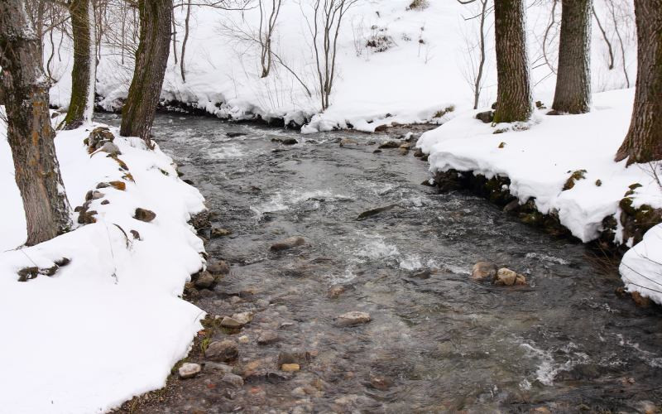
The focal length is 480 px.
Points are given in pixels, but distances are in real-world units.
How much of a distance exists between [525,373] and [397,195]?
17.3 feet

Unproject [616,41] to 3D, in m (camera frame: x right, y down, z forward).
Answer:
(12.11, -6.99, 20.30)

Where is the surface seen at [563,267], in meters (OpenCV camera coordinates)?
(2.93, 0.76, 6.04)

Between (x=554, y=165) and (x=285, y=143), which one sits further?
(x=285, y=143)

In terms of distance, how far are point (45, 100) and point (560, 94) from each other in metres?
9.61

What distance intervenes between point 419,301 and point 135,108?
700cm

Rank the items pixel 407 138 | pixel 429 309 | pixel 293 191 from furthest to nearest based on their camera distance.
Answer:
pixel 407 138 > pixel 293 191 > pixel 429 309

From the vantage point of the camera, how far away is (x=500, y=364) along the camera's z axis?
4.25 meters

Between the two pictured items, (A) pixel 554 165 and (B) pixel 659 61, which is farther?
(A) pixel 554 165

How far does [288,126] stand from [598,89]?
11.1 m

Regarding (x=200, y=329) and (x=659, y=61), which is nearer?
(x=200, y=329)

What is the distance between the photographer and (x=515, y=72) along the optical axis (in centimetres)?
972

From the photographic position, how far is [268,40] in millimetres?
20719

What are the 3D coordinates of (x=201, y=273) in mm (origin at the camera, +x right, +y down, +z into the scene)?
(-1614, 830, 5973)

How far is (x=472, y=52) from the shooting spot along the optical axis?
20828 millimetres

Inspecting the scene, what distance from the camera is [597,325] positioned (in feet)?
15.8

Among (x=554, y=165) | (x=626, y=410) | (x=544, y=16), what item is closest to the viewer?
(x=626, y=410)

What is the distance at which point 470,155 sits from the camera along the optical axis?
29.7 feet

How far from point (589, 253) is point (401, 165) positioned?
5.47 meters

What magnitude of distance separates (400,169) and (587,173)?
175 inches

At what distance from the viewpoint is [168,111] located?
67.5 ft

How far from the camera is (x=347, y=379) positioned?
4.12m

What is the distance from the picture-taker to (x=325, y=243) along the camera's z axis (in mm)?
7133
